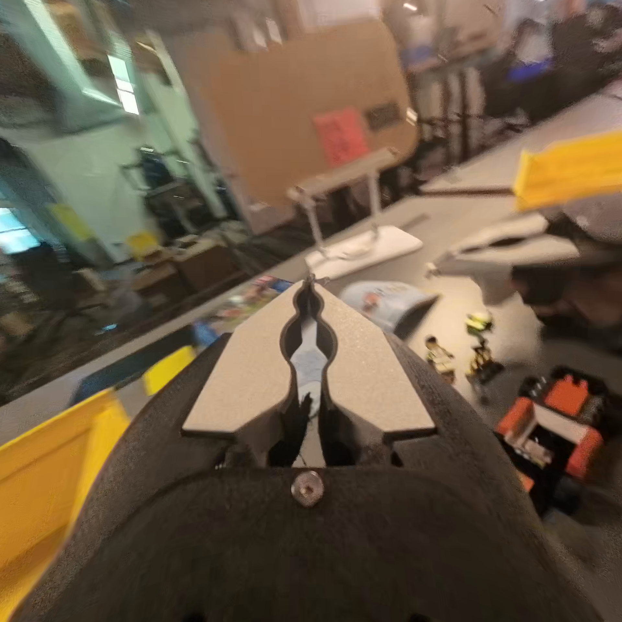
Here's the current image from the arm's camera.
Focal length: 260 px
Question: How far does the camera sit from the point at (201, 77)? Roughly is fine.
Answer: Roughly 10 feet from the viewpoint.

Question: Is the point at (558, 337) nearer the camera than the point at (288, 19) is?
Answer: yes

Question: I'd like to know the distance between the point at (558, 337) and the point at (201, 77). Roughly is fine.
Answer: Looks like 14 feet.

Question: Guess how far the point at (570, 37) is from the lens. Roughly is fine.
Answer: Somewhere near 5 feet.

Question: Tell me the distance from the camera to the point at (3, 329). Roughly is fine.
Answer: Somewhere near 10 feet.

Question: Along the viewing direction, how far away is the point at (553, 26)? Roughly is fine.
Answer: 5 feet or so.

